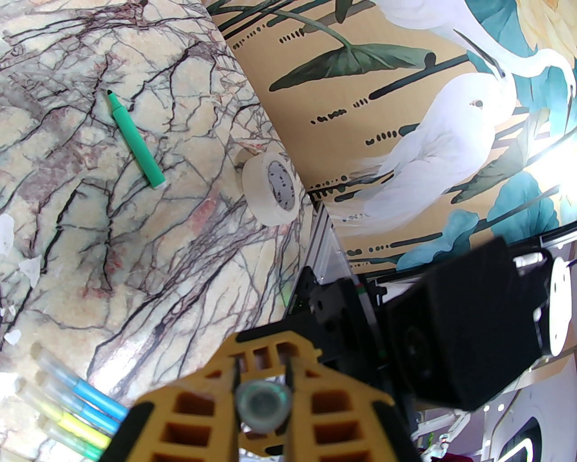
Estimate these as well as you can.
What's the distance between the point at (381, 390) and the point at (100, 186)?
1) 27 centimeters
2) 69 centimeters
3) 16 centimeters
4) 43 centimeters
1) 27 centimeters

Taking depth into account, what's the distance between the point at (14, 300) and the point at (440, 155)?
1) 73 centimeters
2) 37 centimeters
1) 73 centimeters

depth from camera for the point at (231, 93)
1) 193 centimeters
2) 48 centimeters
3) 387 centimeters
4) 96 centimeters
2) 48 centimeters

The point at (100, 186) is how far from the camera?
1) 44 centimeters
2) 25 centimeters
2) 25 centimeters

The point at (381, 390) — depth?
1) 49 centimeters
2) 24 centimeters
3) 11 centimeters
3) 11 centimeters

